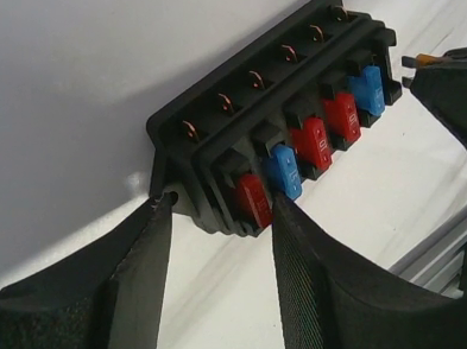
fingers to the red fuse at column 309, row 140 how far
[mm] Answer in JSON. Answer: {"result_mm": 39}
Depth estimate for the small blue fuse at column 281, row 165, please. [mm] Answer in JSON. Answer: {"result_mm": 139}
left/right distance from the fingertips to the small blue fuse at column 281, row 165
[mm] Answer in JSON. Count right as positive. Answer: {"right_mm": 24}
